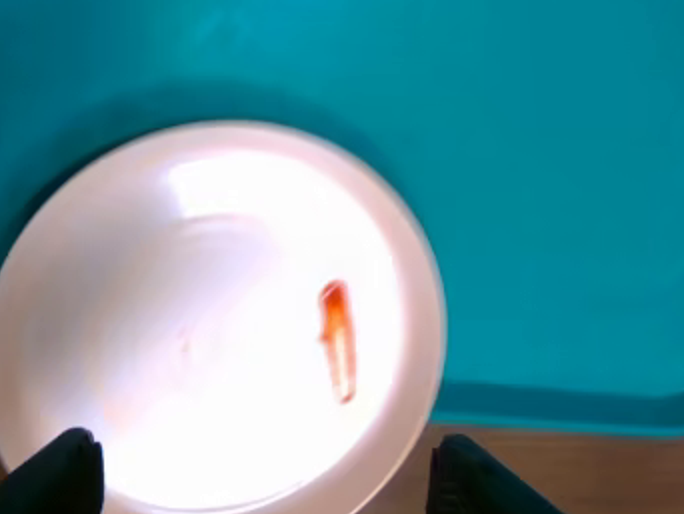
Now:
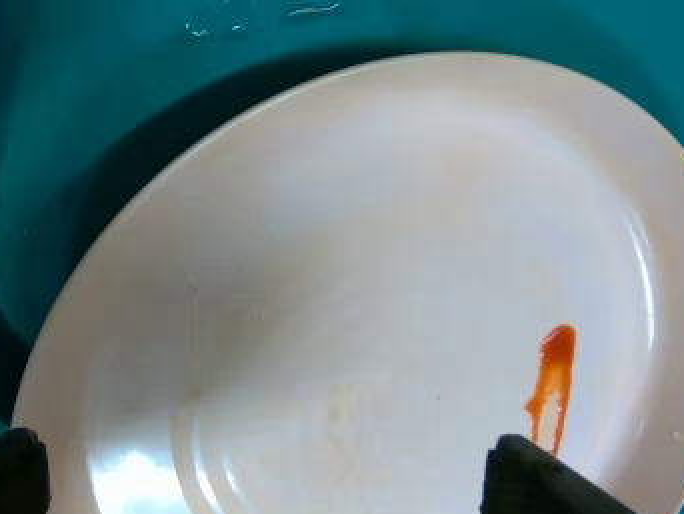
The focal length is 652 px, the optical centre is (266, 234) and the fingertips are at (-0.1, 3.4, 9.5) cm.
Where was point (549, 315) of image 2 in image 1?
[323, 277]
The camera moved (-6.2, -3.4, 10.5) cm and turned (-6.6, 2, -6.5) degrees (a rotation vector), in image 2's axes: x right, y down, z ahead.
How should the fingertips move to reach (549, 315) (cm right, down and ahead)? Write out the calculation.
In image 1: (323, 277)
Lens distortion: small
Without the rotation = (323, 277) rotated by (6.6, -2, 6.5) degrees = (299, 207)
Disparity in x = 299 - 549 = -250 px
Pixels from centre = 299 - 266 = 33 px
Depth = (focal length * move right - pixels from centre * move ahead) / disparity = (652 * (-6.2) - 33 * 10.5) / (-250) = (-4042.4 - 346.5) / (-250) = -4388.9 / (-250) = 17.6 cm
Right of the camera = (x - centre x) * depth / focal length = (549 - 266) * 17.6 / 652 = 7.6 cm
Down from the camera = (y - centre y) * depth / focal length = (315 - 234) * 17.6 / 652 = 2.2 cm
From the fingertips = (right, down, depth) - fingertips = (7.6, 2.2, 17.6) - (-0.1, 3.4, 9.5) = (7.7, -1.2, 8.1) cm
If I closed now, would that point be between the fingertips? no
